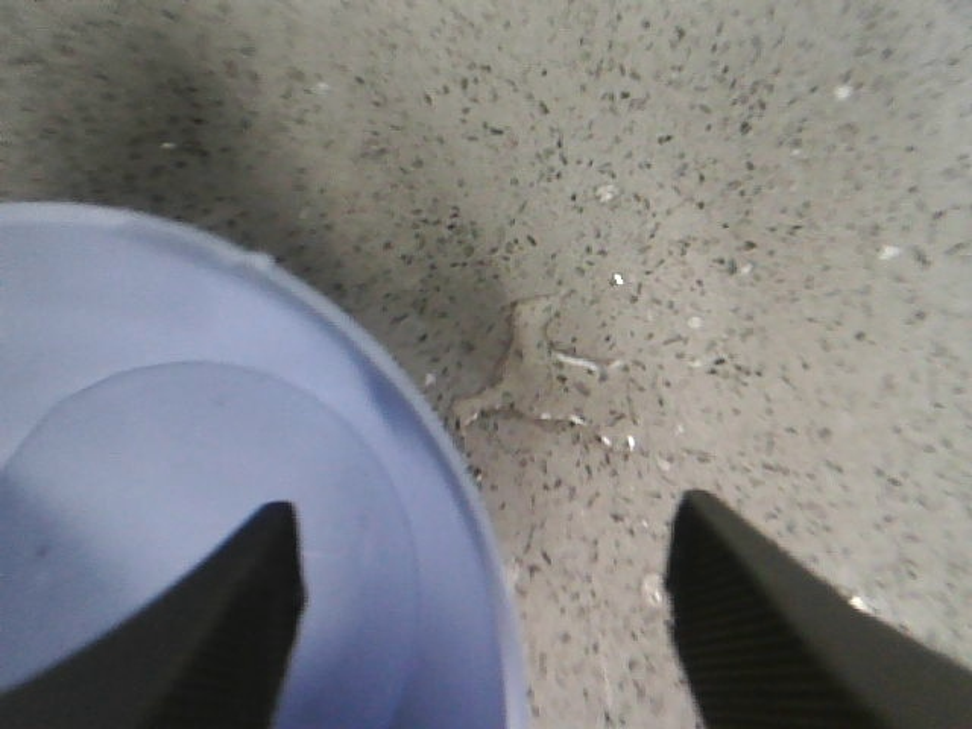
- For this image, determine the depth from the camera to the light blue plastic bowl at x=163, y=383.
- 179 mm
